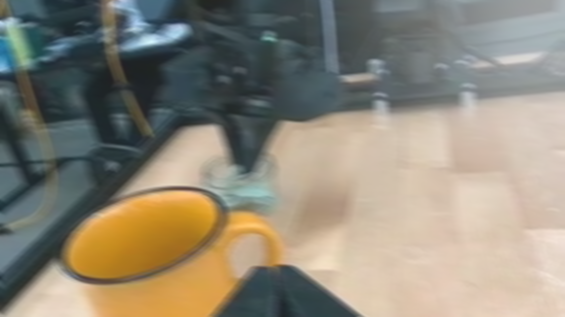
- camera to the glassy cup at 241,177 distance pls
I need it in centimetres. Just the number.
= 47.8
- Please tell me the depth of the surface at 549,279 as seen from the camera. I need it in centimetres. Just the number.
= 35.1
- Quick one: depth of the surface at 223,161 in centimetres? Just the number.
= 50.3
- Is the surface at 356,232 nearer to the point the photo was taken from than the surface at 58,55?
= yes
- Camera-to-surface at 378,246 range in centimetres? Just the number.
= 41.6
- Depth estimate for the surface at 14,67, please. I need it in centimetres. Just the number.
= 226.2
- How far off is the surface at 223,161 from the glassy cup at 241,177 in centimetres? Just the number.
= 3.6
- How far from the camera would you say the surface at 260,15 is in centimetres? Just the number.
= 41.8
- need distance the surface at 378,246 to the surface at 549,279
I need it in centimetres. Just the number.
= 12.2
